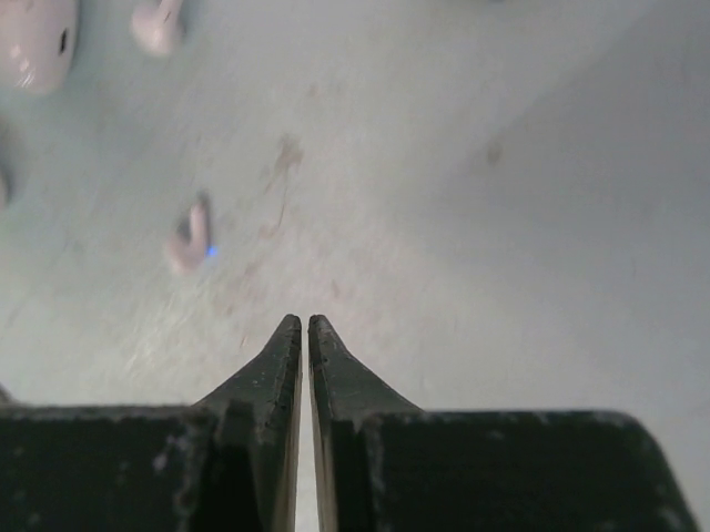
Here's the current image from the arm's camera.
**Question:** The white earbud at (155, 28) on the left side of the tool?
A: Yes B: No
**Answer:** A: Yes

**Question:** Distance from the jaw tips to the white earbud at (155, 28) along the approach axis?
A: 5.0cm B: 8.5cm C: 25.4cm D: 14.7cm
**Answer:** B: 8.5cm

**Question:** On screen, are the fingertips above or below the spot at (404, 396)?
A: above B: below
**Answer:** A: above

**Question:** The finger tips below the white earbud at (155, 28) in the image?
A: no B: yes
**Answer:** B: yes

